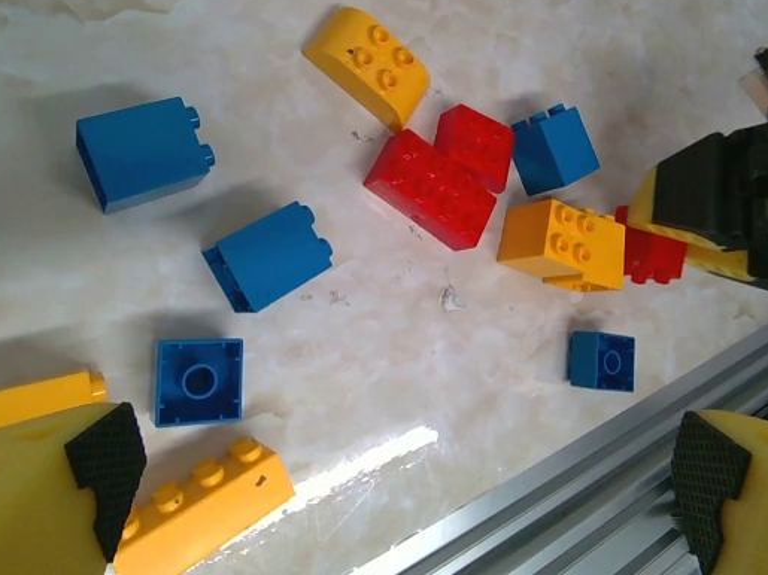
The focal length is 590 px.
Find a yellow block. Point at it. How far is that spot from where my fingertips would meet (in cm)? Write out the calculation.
Where the fingertips would meet: pixel (408, 436), depth ≈ 9.4 cm
Yellow block: pixel (364, 60), depth ≈ 28.4 cm
Ahead = object depth - fingertip depth = 28.4 - 9.4 = 19.0 cm
Right of the fingertips ≈ -1.9 cm
Down from the fingertips ≈ -11.3 cm
Distance = √(ahead² + right² + down²) = √(19.0² + (-1.9)² + (-11.3)²) = 22.2 cm
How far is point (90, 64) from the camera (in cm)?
24.1
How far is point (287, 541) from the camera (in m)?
0.252
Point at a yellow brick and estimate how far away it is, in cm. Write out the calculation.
Position in the image: (190, 519)
Opposite edges: (178, 485), (219, 547)
Size in pixels = √((219 - 178)² + (547 - 485)²) = 74 px
Real size ≈ 2.7 cm
Distance = focal length × real size / size in pixels = 590 × 2.7 / 74 = 21.5 cm
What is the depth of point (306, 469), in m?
0.261
